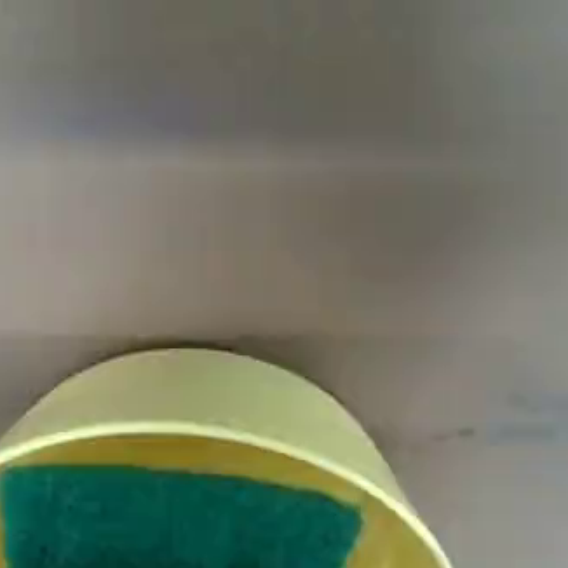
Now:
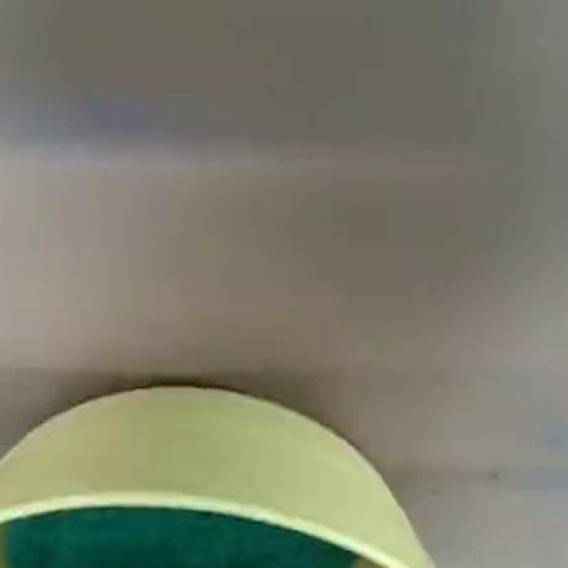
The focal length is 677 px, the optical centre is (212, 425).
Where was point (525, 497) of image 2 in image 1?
[498, 454]
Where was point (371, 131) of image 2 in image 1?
[354, 123]
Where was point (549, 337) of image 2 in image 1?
[513, 304]
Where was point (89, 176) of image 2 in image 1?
[112, 163]
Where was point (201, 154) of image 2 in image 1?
[208, 143]
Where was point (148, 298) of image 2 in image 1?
[162, 271]
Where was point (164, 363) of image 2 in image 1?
[175, 330]
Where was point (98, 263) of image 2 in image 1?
[118, 240]
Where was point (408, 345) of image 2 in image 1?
[389, 313]
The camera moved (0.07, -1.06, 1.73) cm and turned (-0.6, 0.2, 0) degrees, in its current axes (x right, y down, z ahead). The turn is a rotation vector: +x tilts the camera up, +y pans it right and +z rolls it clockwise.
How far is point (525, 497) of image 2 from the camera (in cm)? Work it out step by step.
Same point in image 1: (498, 454)
Lens distortion: small
Without the rotation = (498, 454) rotated by (0.6, -0.2, 0) degrees = (495, 447)
Disparity in y = 447 − 497 = -50 px
Pixels from centre = 447 − 425 = 22 px
Depth = (focal length × move down − pixels from centre × move ahead) / disparity = (677 × (-1.06) − 22 × 1.73) / (-50) = (-717.62 − 38.06) / (-50) = -755.68 / (-50) = 15.1 cm
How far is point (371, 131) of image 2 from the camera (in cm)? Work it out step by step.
Same point in image 1: (354, 123)
Lens distortion: small
Without the rotation = (354, 123) rotated by (0.6, -0.2, 0) degrees = (352, 115)
Disparity in x = 352 − 371 = -19 px
Pixels from centre = 352 − 212 = 140 px
Depth = (focal length × move right − pixels from centre × move ahead) / disparity = (677 × 0.07 − 140 × 1.73) / (-19) = (47.39 − 242.2) / (-19) = -194.81 / (-19) = 10.3 cm
